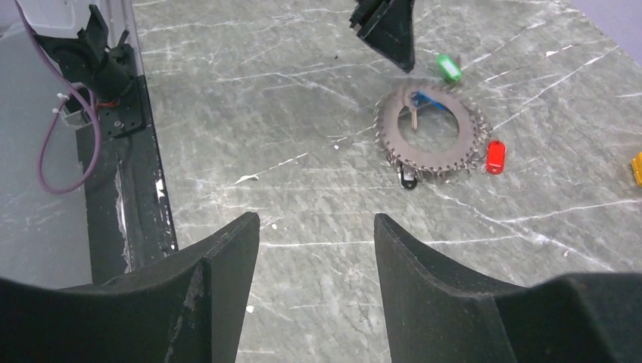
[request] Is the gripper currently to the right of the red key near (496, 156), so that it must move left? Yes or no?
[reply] no
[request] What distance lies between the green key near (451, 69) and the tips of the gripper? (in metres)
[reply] 0.424 meters
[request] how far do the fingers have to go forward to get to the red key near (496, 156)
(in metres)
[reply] 0.225 meters
